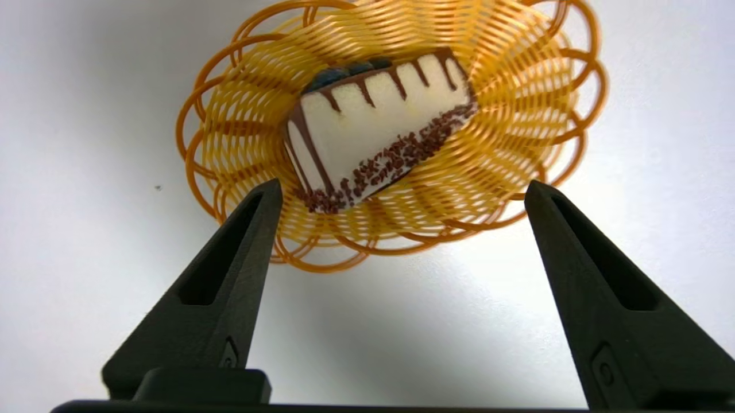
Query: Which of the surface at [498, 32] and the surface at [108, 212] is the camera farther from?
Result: surface at [108, 212]
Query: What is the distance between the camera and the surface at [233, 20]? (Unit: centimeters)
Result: 20.0
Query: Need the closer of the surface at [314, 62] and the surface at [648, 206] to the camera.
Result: surface at [314, 62]
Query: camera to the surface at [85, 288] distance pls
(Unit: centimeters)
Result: 25.0
